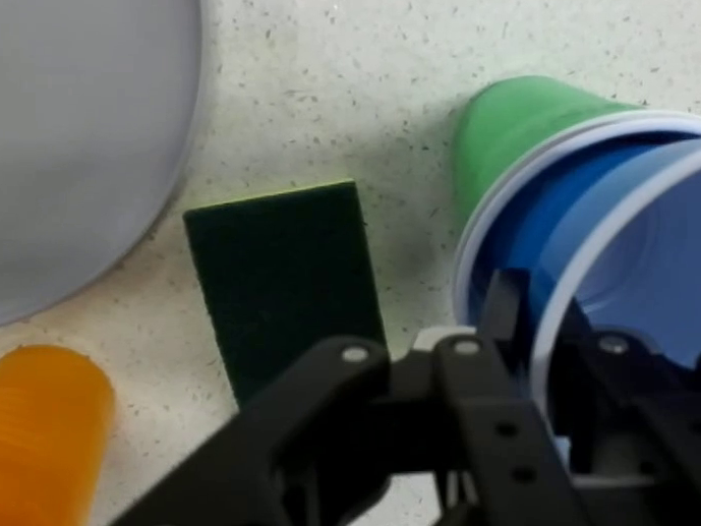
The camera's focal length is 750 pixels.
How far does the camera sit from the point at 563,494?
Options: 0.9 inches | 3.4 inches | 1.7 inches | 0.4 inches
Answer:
3.4 inches
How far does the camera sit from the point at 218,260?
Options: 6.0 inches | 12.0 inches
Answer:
12.0 inches
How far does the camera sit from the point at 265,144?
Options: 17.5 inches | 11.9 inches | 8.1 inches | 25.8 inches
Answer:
11.9 inches
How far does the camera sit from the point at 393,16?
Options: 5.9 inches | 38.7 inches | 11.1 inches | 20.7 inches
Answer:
11.1 inches
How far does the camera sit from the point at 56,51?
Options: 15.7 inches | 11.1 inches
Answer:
11.1 inches
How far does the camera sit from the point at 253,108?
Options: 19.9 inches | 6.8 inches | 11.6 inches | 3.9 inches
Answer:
11.6 inches
